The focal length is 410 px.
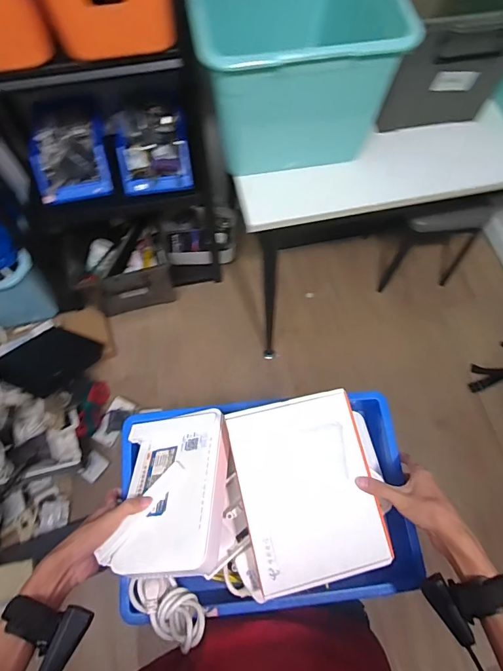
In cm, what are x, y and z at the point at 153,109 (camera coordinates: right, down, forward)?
(-32.5, -74.9, 134.5)

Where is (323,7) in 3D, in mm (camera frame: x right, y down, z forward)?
(200, -912, 1127)

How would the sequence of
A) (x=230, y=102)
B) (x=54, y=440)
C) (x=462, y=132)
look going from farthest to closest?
(x=54, y=440)
(x=462, y=132)
(x=230, y=102)

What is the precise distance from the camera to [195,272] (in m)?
1.72

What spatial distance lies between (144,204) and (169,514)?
140.6cm

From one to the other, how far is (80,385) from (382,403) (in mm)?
1257

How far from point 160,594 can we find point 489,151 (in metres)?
1.40

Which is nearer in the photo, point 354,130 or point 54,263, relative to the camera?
point 354,130

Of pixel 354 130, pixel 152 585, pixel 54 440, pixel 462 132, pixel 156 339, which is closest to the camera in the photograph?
pixel 152 585

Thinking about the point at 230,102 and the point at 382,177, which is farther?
the point at 382,177

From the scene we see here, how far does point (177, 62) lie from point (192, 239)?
0.83m

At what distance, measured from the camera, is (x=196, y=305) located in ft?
5.73

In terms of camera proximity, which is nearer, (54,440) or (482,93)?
(482,93)

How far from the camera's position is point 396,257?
1.74 metres

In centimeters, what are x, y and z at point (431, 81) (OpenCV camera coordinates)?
(47.0, -66.1, 105.6)

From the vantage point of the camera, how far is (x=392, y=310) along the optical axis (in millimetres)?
1820

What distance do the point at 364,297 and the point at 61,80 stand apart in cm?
136.9

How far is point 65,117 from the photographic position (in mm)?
1323

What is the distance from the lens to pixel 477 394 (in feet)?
5.41

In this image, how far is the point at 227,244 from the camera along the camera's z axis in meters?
1.68

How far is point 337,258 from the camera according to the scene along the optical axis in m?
1.84

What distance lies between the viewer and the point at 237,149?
3.183ft

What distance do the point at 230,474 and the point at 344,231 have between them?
4.779 feet
